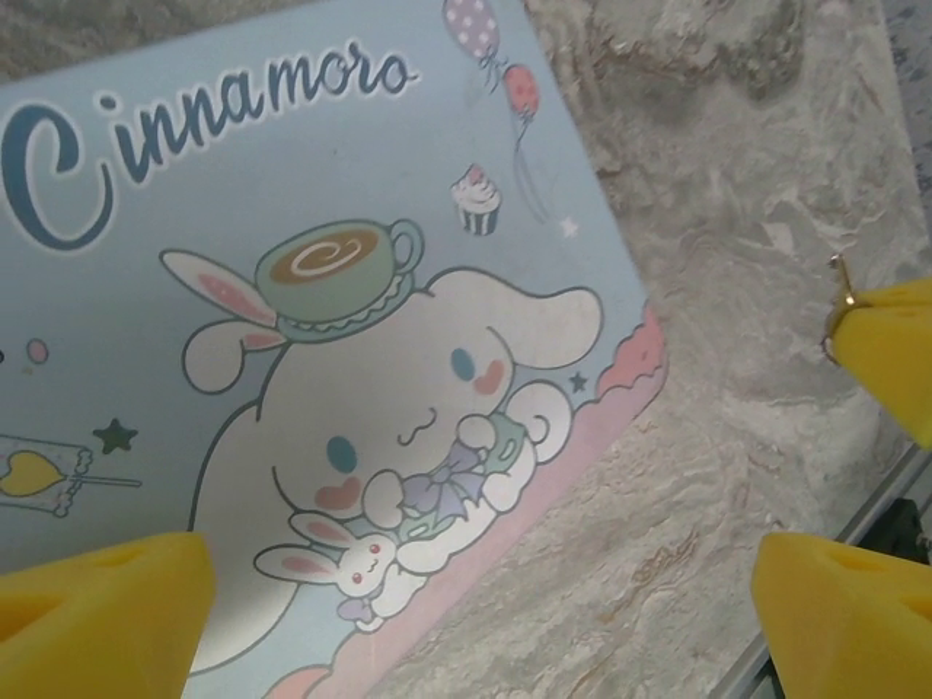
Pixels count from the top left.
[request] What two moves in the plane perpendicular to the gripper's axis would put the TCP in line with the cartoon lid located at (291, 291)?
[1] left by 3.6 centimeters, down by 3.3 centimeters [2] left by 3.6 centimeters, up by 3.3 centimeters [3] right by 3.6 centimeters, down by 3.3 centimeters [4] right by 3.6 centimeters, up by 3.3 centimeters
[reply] 2
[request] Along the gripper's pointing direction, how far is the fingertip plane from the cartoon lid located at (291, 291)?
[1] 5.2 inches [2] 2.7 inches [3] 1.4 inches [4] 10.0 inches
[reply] 3
